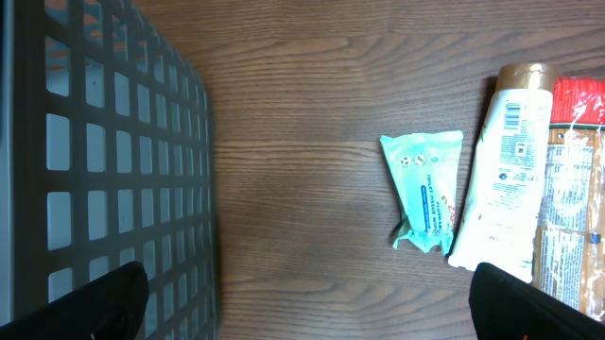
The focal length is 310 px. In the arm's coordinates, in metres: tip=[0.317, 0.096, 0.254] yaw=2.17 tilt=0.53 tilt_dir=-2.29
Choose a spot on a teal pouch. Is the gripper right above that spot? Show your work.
Teal pouch: at (421, 154)
Where the gripper would land: (336, 214)
Offset right in the image ≈ 0.088 m
Offset up in the image ≈ 0.065 m
Image right, in the arm's axes = (cos(yaw), sin(yaw)) = (cos(2.17), sin(2.17)) = (-0.564, 0.826)
Image up, in the arm's axes = (-sin(yaw), cos(yaw)) = (-0.826, -0.564)
Move = offset right × image right + offset up × image up = 0.088 × (-0.564, 0.826) + 0.065 × (-0.826, -0.564) = (-0.103, 0.036) m
New position = tip + move = (0.317, 0.096) + (-0.103, 0.036) = (0.214, 0.132) m
Distance to move = √((-0.103)² + 0.036²) = 0.109 m
Lined up (within 0.02 m)? 0.109 ≥ 0.02, so no
